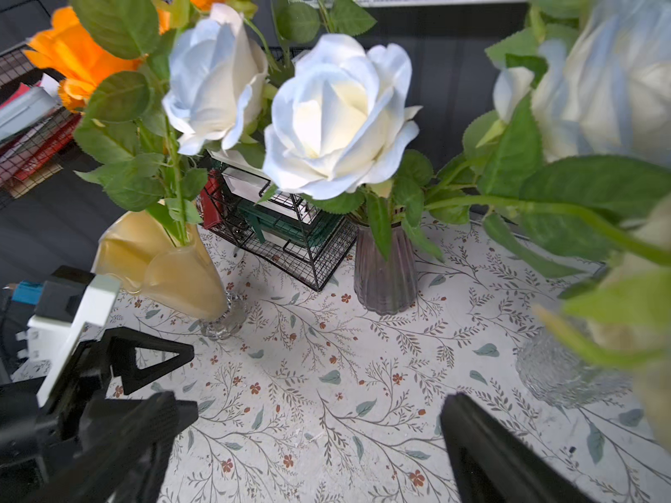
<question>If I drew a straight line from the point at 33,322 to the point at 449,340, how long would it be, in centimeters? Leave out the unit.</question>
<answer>46.5</answer>
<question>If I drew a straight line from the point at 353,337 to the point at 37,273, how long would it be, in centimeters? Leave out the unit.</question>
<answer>66.1</answer>
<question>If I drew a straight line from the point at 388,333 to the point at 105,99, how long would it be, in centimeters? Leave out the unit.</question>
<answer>42.6</answer>
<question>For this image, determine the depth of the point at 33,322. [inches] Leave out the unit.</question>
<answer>7.2</answer>
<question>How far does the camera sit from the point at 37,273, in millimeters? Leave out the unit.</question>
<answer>537</answer>
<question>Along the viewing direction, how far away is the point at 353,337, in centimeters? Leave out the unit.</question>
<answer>46.1</answer>
